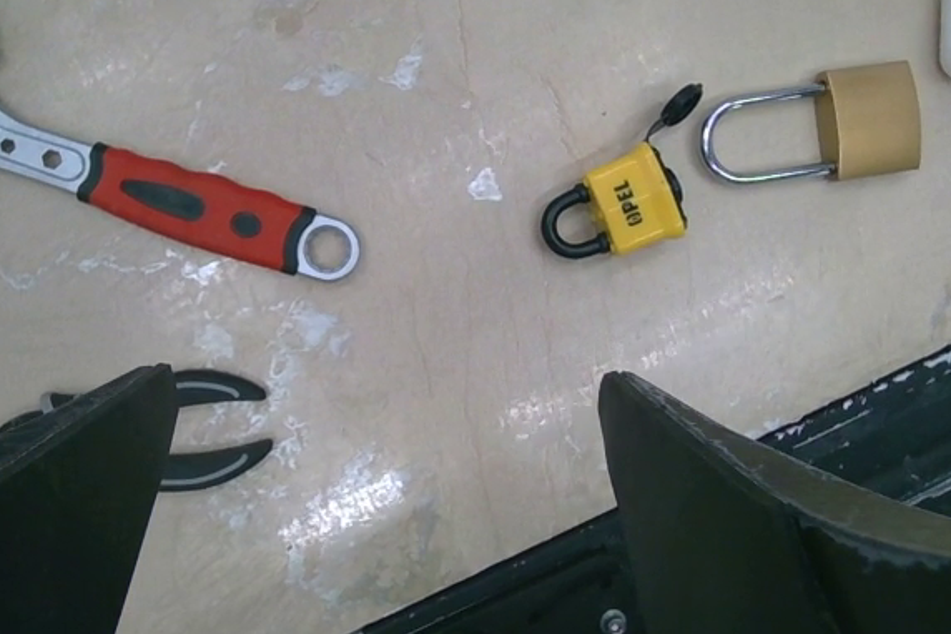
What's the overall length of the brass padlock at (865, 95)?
Approximately 11.0 cm.
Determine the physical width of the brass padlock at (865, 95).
Approximately 4.7 cm.
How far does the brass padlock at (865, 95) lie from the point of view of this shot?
Approximately 35.9 cm.
